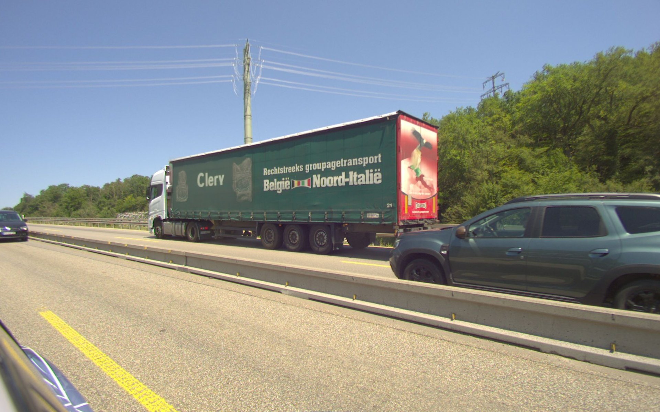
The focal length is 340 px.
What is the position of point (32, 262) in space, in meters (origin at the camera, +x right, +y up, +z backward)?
(-9.29, -1.77, -10.91)

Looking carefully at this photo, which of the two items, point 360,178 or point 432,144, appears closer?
point 432,144

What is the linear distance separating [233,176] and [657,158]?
167 ft

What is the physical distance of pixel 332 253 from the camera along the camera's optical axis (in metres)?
11.7

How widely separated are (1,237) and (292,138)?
1816 cm

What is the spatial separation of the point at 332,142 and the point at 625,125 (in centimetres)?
5077

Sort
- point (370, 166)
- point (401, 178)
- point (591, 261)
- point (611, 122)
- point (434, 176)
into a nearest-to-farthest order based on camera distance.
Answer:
1. point (591, 261)
2. point (434, 176)
3. point (401, 178)
4. point (370, 166)
5. point (611, 122)

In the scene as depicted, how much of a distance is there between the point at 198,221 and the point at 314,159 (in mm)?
10004

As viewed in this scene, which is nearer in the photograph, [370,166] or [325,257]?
[370,166]

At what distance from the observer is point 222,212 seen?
14776 millimetres

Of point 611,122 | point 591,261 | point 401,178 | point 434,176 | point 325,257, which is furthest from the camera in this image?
point 611,122

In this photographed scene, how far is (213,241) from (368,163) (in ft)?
29.5

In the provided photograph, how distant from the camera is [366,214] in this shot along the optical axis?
9.88 metres

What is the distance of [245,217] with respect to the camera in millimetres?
13731

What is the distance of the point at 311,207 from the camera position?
1136cm

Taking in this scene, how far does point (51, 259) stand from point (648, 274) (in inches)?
593

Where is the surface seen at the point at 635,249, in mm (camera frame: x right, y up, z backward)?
(3465, -482, -3824)

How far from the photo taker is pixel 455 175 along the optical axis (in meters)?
9.56

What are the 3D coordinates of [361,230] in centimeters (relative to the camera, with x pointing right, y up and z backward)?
(106, -75, -1008)

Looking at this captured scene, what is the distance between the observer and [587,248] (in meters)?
4.09

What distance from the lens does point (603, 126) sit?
4595cm

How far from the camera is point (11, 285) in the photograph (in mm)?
7258

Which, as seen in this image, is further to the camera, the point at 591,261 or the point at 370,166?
the point at 370,166
